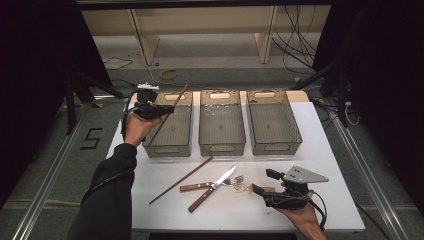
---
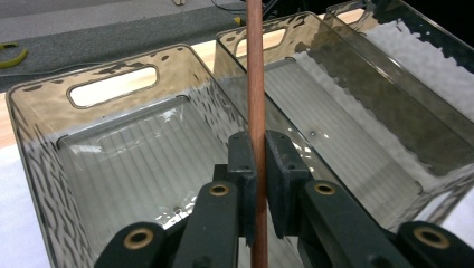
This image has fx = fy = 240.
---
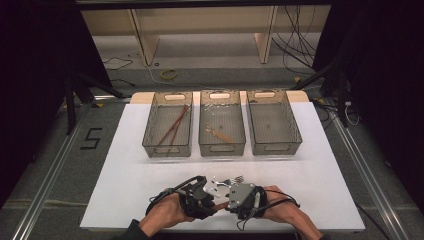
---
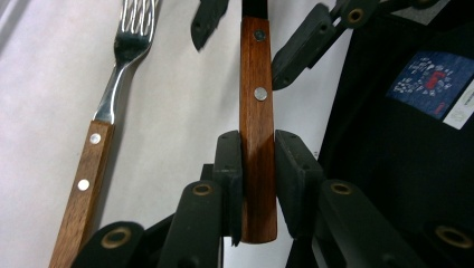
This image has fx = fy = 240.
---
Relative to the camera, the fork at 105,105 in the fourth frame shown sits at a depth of 14.6 cm.
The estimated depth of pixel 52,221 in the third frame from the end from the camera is 15.3 cm.
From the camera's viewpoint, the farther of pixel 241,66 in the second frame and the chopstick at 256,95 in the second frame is pixel 241,66 in the second frame.
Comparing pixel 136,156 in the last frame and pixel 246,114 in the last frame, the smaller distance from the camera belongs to pixel 246,114 in the last frame.
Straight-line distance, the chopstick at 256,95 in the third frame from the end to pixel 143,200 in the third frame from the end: 18.1 cm.
